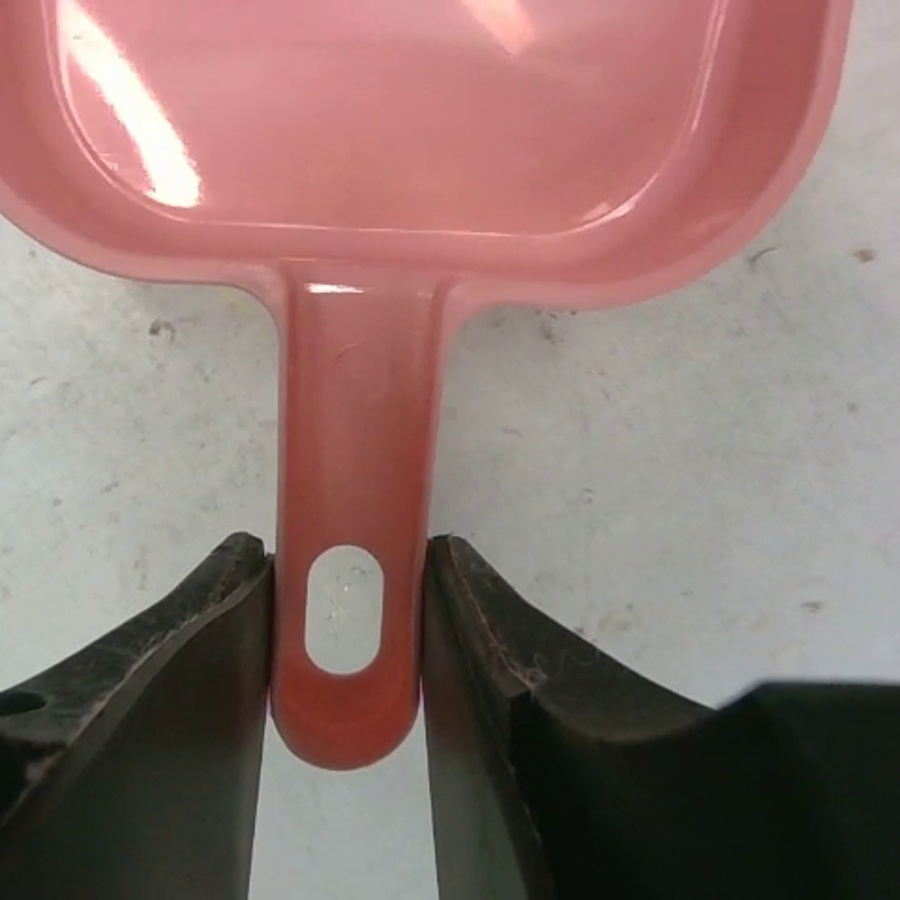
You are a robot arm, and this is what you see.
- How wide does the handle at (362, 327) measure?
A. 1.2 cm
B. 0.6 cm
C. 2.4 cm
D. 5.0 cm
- C
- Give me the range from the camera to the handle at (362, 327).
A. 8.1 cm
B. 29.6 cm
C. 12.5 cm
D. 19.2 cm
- C
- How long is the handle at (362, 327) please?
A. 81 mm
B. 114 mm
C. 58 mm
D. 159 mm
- A
